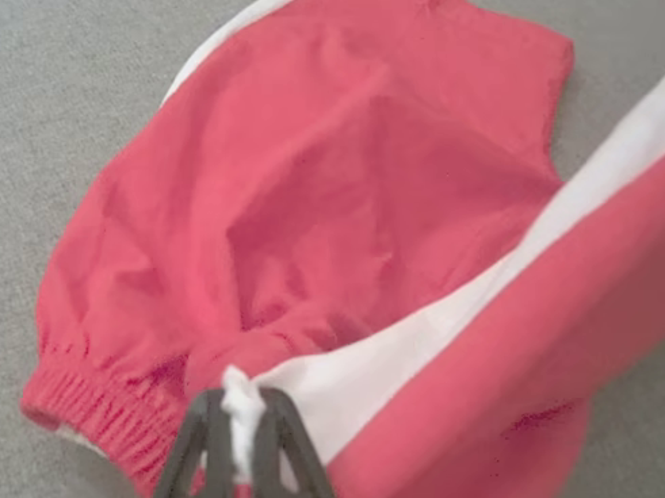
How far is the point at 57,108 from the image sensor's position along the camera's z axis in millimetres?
298

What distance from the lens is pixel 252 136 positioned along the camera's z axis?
10.44 inches

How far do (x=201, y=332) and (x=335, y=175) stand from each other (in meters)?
0.081

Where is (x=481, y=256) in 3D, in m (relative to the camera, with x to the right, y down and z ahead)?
(0.054, 0.004, 0.254)

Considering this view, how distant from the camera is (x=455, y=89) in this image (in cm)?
31.4

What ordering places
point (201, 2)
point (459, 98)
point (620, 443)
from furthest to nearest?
point (201, 2) > point (459, 98) > point (620, 443)

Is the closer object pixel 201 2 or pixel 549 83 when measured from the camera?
pixel 549 83

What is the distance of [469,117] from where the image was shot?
305 millimetres

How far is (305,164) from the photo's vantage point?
0.249 m

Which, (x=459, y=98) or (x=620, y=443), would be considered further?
(x=459, y=98)

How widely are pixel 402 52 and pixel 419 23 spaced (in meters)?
0.027

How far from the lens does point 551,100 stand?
0.318m

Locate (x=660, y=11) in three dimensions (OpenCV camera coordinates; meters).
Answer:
(0.174, -0.125, 0.400)

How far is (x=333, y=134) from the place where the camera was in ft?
0.842

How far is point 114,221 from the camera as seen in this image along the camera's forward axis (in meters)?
0.227

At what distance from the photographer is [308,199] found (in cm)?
24.7

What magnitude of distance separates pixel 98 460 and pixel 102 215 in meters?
0.084

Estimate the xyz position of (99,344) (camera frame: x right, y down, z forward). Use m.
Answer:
(-0.068, 0.028, 0.187)

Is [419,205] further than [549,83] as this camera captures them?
No

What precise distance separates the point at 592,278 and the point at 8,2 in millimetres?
343

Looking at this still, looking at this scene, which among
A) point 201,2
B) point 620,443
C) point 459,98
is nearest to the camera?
point 620,443

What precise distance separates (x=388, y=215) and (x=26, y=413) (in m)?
0.146

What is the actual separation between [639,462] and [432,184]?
0.413 feet
